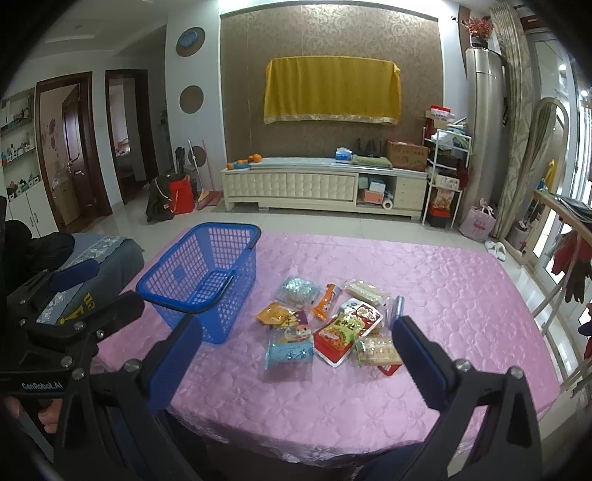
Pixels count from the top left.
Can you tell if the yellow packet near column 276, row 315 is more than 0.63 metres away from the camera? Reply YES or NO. NO
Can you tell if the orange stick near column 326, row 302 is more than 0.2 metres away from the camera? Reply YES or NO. YES
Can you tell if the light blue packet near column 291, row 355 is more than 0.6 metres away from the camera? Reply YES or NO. NO
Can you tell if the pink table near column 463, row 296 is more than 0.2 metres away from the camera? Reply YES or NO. YES
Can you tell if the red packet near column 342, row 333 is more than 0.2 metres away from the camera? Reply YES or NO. YES
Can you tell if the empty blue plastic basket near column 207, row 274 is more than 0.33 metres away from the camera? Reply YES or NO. YES
